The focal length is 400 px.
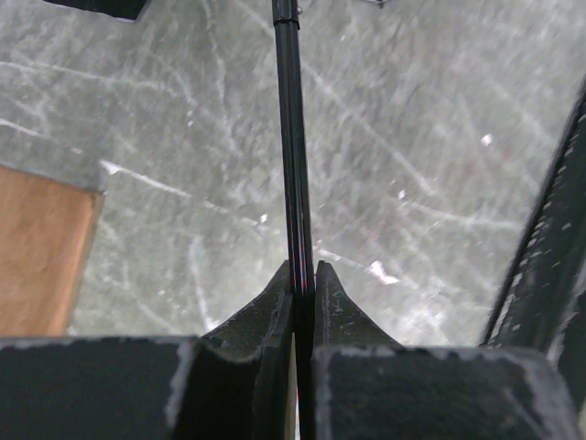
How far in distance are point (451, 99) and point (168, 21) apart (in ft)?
0.99

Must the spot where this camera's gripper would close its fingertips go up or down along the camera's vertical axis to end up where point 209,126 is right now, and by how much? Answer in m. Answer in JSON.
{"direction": "up", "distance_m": 0.114}

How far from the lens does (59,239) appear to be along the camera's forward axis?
40.8cm

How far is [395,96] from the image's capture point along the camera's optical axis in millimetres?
401

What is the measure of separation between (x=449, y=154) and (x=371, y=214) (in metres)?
0.10

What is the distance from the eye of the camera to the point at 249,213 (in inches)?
16.10

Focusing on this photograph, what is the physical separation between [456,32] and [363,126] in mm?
139

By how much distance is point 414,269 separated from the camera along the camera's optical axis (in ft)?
1.31

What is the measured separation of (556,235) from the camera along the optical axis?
38.8 centimetres

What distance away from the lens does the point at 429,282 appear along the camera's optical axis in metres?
0.40

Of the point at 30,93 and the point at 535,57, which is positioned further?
the point at 30,93

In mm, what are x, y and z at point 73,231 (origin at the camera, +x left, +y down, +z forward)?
(215, 11, 407)

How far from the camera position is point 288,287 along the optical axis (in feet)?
0.37

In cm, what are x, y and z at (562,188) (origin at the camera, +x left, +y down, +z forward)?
(-28.3, -3.3, 38.9)

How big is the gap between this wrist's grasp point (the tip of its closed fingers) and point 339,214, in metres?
0.26

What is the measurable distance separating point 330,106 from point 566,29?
264 mm

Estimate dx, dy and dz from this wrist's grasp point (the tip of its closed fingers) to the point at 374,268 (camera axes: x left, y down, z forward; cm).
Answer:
(-7.8, 3.1, 25.2)

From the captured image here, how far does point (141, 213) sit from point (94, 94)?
0.424 feet

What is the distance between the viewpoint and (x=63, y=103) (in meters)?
0.42

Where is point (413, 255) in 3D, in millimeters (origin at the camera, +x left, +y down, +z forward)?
(-125, 36, 399)

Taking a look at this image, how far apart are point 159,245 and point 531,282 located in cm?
38.6

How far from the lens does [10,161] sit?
423 millimetres

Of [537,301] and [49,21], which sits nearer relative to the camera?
[537,301]

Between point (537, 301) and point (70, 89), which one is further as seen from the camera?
point (70, 89)

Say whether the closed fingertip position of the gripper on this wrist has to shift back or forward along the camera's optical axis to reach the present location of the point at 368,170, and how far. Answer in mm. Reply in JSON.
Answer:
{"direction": "forward", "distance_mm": 253}
